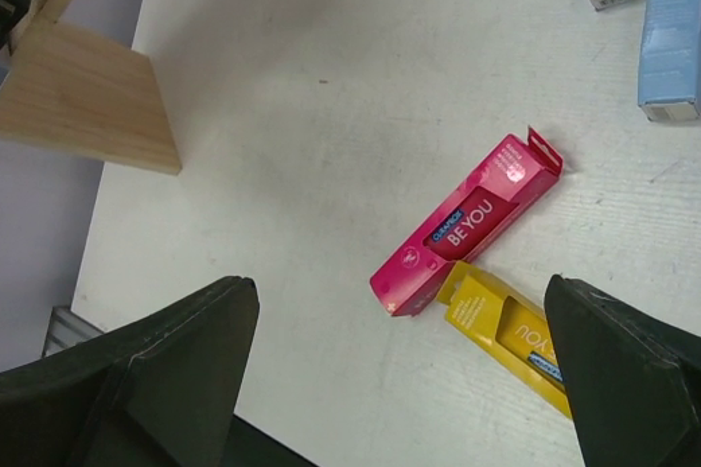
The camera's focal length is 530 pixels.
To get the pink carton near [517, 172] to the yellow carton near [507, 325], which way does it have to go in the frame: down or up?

Down.

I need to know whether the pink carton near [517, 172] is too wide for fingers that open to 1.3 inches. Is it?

Yes.

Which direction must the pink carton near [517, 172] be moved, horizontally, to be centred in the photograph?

Left.

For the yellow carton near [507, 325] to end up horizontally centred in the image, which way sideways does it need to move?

Left.

